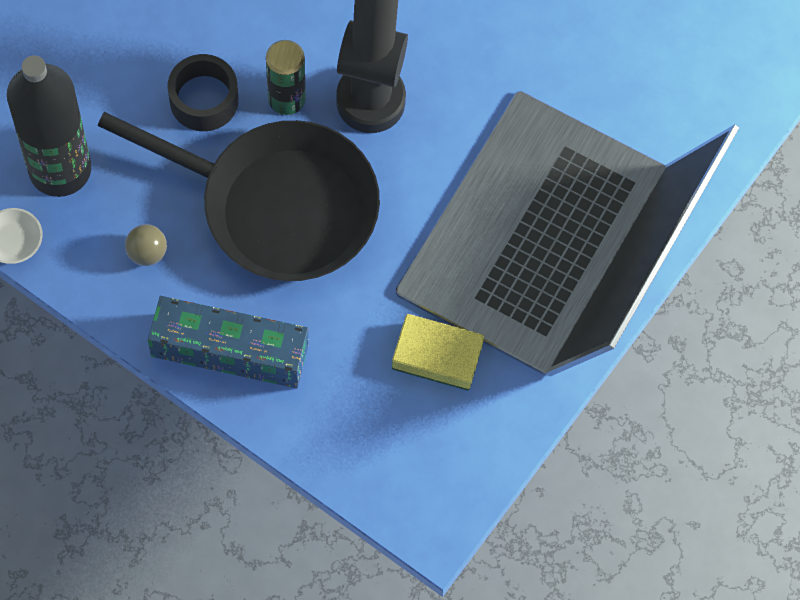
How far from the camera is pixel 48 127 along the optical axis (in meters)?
3.083

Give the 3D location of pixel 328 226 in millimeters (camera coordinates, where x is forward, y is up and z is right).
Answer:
(3277, 101, -98)

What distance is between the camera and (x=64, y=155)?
10.411 ft

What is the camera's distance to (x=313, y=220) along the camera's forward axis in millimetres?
3280

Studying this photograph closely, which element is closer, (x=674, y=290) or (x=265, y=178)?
(x=265, y=178)

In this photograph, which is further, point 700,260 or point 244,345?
point 700,260

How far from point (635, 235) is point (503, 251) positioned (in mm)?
183

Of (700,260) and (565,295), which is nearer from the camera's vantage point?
(565,295)

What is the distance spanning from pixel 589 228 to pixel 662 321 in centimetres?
69.4

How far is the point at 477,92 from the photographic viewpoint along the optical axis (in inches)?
132.36

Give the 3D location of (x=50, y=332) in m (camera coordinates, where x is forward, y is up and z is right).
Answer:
(3.900, -0.053, -0.573)

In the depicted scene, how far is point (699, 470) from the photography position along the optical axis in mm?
3844

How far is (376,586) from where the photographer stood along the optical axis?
3.760 meters

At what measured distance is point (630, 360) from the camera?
3.909 meters

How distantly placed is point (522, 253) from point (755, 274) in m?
0.828

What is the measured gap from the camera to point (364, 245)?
10.576 feet

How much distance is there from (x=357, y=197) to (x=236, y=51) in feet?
0.934
